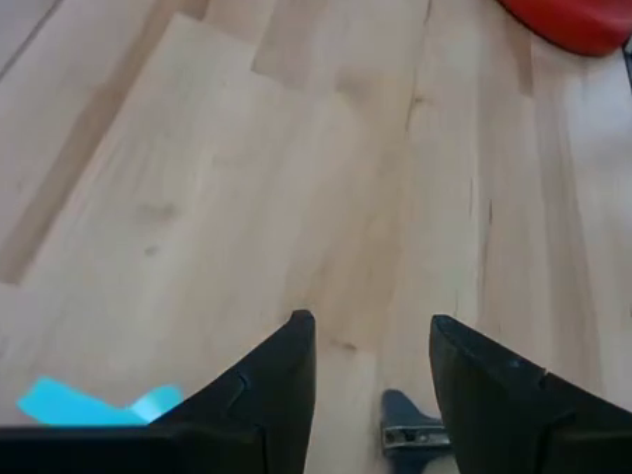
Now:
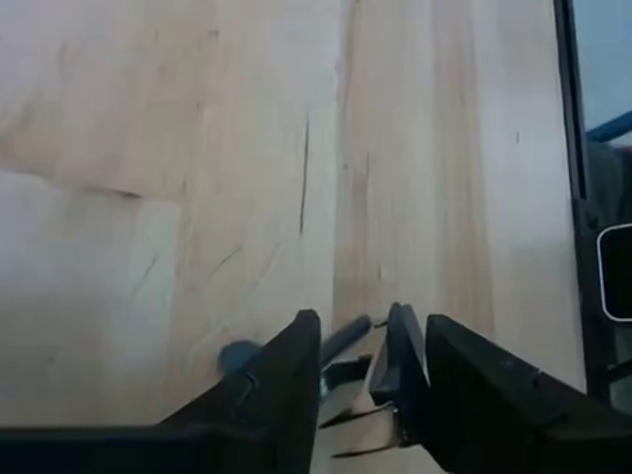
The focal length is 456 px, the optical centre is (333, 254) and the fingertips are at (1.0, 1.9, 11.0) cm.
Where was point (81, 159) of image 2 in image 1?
[332, 321]
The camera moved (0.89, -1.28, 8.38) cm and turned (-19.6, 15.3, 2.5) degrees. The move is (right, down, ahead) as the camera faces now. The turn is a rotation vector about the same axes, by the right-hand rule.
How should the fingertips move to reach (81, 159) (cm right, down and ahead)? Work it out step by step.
Match in image 1: (332, 321)
Lens distortion: small
Corrected for the turn = (332, 321) rotated by (19.6, -15.3, -2.5) degrees = (205, 165)
Parallax in x = 205 − 81 = 124 px
Pixels from centre = 205 − 333 = -128 px
Depth = (focal length × move right − pixels from centre × move ahead) ÷ parallax = (456 × 0.89 − (-128) × 8.38) ÷ 124 = (405.84 − (-1072.64)) ÷ 124 = 1478.48 ÷ 124 = 11.9 cm
Right of the camera = (x − centre x) × depth ÷ focal length = (81 − 333) × 11.9 ÷ 456 = -6.6 cm
Down from the camera = (y − centre y) × depth ÷ focal length = (159 − 254) × 11.9 ÷ 456 = -2.5 cm
Offset = (right, down, depth) − fingertips = (-6.6, -2.5, 11.9) − (1.0, 1.9, 11.0) = (-7.6, -4.4, 0.9) cm
Would closing now pinch that exact spot? no
